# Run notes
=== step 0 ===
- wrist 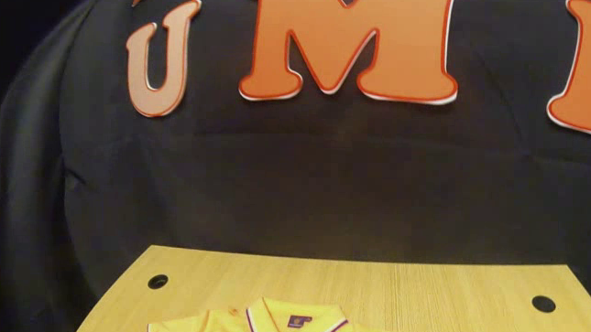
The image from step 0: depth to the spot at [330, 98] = 473 mm
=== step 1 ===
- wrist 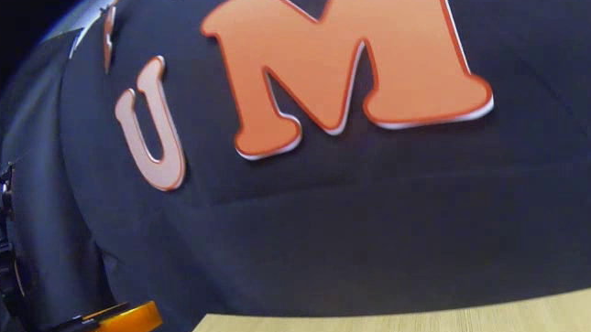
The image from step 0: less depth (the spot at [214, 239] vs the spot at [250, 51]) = the spot at [250, 51]
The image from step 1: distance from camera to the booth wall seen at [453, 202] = 349 mm
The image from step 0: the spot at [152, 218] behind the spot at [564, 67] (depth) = 418 mm
